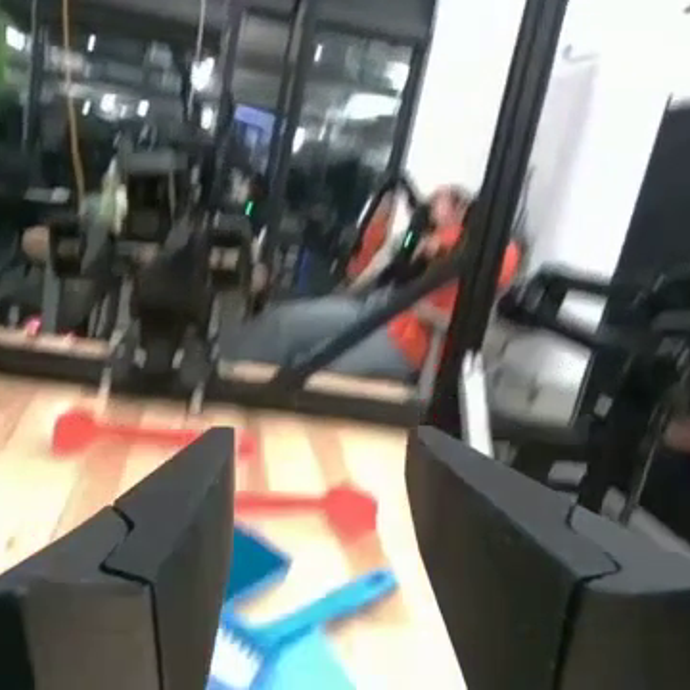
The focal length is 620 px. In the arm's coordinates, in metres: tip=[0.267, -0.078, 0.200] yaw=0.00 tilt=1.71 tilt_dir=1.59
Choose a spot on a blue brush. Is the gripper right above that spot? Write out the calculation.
Blue brush: at (319, 610)
Where the gripper would land: below the picture
Gap right in the picture: about 0.050 m
Gap up in the picture: about 0.248 m
Picture right, in the arm's axes = (cos(yaw), sin(yaw)) = (cos(0.00), sin(0.00)) = (1.000, 0.000)
Picture up, in the arm's axes = (-sin(yaw), cos(yaw)) = (0.000, 1.000)
Move = gap right * picture right + gap up * picture up = 0.050 * (1.000, 0.000) + 0.248 * (0.000, 1.000) = (0.050, 0.248) m
Target = tip + move = (0.267, -0.078) + (0.050, 0.248) = (0.317, 0.170) m
Length of the move = sqrt(0.050^2 + 0.248^2) = 0.253 m
Lined up (within 0.02 m)? 0.253 >= 0.02, so no
